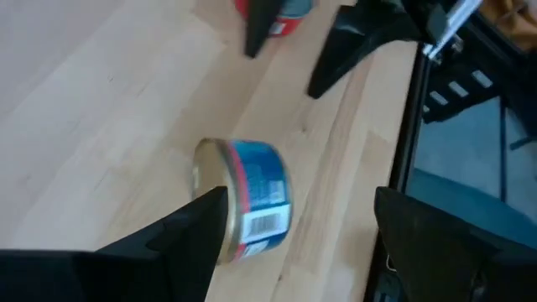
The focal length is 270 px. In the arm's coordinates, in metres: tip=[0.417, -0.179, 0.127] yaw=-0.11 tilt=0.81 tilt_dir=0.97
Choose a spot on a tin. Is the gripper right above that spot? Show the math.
Tin: pixel (241, 164)
Spot straight below the gripper: (251, 214)
Offset right in the picture ≈ -0.006 m
Offset up in the picture ≈ 0.028 m
Picture right, in the arm's axes = (cos(yaw), sin(yaw)) = (cos(-0.11), sin(-0.11)) = (0.994, -0.110)
Picture up, in the arm's axes = (-sin(yaw), cos(yaw)) = (0.110, 0.994)
Move = offset right × picture right + offset up × picture up = -0.006 × (0.994, -0.110) + 0.028 × (0.110, 0.994) = (-0.003, 0.028) m
Target = tip + move = (0.417, -0.179) + (-0.003, 0.028) = (0.414, -0.151) m
Length of the move = √((-0.003)² + 0.028²) = 0.028 m
Lined up (within 0.02 m)? 0.028 ≥ 0.02, so no
